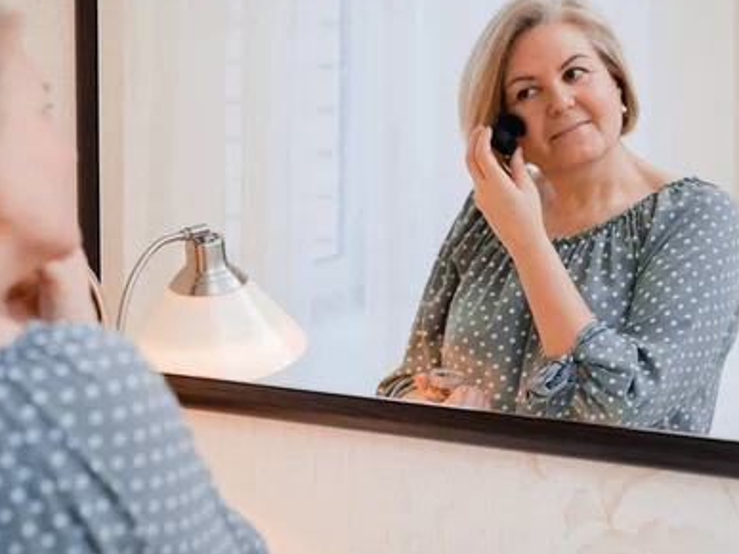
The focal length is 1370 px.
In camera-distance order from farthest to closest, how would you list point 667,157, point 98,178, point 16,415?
1. point 98,178
2. point 667,157
3. point 16,415

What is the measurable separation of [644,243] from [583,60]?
0.24 m

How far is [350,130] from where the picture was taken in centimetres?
186

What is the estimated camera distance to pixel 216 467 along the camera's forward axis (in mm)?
2077

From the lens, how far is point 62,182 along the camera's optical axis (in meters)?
1.03

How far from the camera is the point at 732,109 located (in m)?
1.63

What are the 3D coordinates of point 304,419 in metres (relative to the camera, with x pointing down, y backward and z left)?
(0.20, -1.97, 0.09)

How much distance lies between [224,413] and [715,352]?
2.46 ft

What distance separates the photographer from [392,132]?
1.83m

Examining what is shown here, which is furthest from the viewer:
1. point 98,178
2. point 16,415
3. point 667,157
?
point 98,178

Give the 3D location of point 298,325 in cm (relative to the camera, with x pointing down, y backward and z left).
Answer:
(7, -194, 10)

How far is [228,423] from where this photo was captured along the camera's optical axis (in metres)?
2.06

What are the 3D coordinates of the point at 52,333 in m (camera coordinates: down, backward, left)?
(0.04, -0.97, 0.22)

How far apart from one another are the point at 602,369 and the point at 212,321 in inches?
21.9

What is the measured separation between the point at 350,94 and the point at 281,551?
0.68 m

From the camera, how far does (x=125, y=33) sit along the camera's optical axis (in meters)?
2.01

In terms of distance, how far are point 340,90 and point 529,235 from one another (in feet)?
1.10

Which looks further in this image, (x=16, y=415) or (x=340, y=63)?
(x=340, y=63)

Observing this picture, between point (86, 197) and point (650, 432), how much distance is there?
2.99 ft

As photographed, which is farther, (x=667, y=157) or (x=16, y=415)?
(x=667, y=157)

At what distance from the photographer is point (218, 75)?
6.38 feet

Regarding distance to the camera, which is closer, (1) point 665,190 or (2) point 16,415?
(2) point 16,415

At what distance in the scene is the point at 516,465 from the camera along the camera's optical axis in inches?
72.7
